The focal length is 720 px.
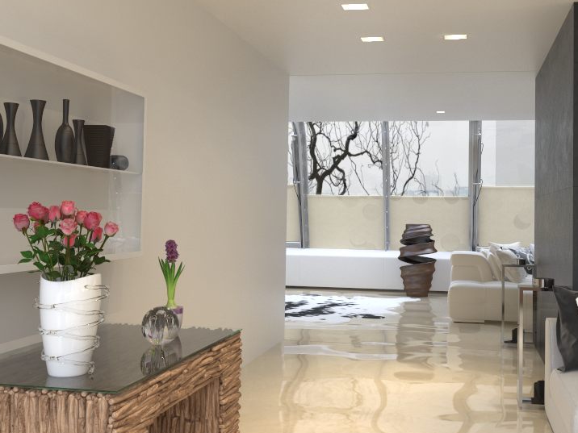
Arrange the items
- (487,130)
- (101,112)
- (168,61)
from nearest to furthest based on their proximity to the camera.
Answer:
(101,112) < (168,61) < (487,130)

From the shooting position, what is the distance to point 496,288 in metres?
9.07

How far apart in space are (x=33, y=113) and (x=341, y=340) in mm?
5359

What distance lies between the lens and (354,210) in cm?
1321

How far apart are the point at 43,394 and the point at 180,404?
3.86 ft

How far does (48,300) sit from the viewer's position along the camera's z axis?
2691 mm

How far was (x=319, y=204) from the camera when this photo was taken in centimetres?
1334

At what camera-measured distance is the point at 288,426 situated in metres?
4.68

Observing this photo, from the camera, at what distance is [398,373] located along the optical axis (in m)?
6.21

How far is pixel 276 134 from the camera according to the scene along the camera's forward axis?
24.3 feet

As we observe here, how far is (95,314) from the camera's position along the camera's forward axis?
2.76 metres

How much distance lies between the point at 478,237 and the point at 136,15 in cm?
972

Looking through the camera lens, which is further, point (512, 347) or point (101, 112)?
point (512, 347)

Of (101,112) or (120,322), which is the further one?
(120,322)

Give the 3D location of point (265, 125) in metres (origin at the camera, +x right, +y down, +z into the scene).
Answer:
(-0.23, -0.89, 7.00)

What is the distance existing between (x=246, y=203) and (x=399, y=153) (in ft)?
22.3

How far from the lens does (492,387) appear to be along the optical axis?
18.8ft

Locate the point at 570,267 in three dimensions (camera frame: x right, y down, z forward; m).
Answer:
(2.00, 0.36, 5.00)

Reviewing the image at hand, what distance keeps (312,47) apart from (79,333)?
4394 mm

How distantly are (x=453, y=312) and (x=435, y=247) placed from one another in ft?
13.1

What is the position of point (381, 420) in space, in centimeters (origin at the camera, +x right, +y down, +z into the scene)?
(62, 136, 480)

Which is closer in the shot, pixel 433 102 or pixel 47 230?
pixel 47 230

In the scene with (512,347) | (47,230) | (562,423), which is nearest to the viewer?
(47,230)
